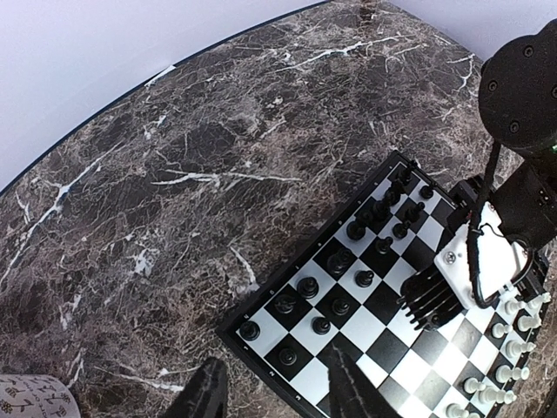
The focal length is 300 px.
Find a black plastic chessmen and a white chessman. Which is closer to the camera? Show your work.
Black plastic chessmen: at (308, 287), depth ≈ 25.6 cm
White chessman: at (515, 348), depth ≈ 21.7 cm
Depths: 21.7 < 25.6
Answer: white chessman
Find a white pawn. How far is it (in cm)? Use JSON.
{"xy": [473, 387], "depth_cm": 21.0}
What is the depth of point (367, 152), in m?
0.348
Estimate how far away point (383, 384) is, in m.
0.223
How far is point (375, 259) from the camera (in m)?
0.273
